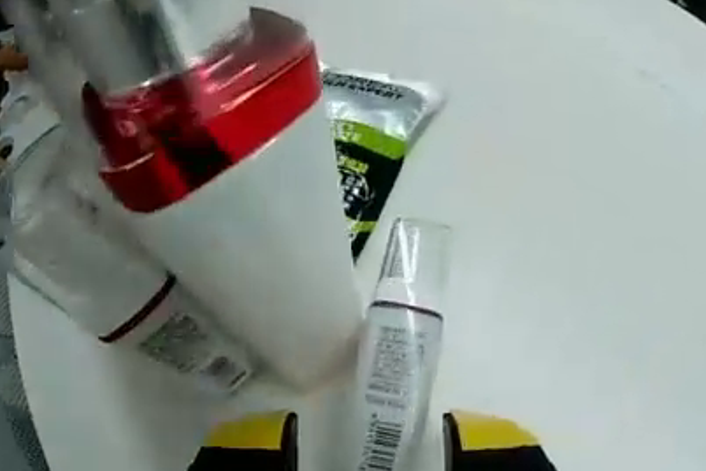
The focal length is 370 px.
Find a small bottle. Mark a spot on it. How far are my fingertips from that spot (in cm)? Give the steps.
Where the fingertips would meet: pixel (405, 402), depth ≈ 12.8 cm
Small bottle: pixel (401, 347), depth ≈ 12.2 cm
Ahead = object depth - fingertip depth = 12.2 - 12.8 = -0.6 cm
Right of the fingertips ≈ -0.2 cm
Down from the fingertips ≈ -2.3 cm
Total distance = √(ahead² + right² + down²) = √((-0.6)² + (-0.2)² + (-2.3)²) = 2.4 cm
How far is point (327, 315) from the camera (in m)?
0.105
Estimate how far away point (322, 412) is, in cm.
13.7
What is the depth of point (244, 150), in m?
0.048
